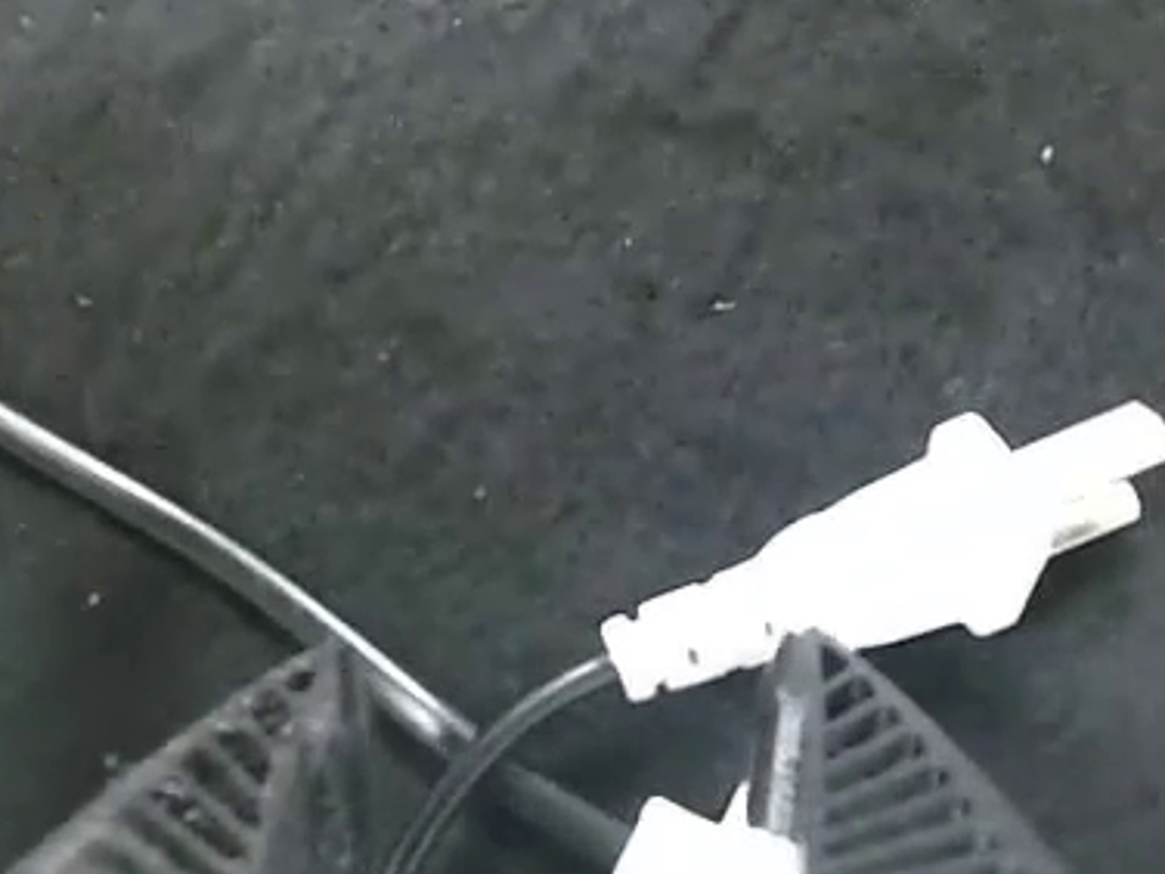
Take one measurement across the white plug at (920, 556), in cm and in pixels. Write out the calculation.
True span ~ 5.0 cm
Edge pixels: (710, 680), (1161, 415)
Span in the image = sqrt((1161 - 710)**2 + (680 - 415)**2) = 523 px
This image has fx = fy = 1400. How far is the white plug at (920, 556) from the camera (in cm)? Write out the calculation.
Distance = focal length * true span / span in the image = 1400 * 5.0 / 523 = 13.4 cm
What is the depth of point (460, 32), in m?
0.156
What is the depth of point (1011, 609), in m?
0.134
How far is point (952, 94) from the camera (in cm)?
14.9
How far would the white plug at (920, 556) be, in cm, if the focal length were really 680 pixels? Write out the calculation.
Distance = focal length * true span / span in the image = 680 * 5.0 / 523 = 6.5 cm
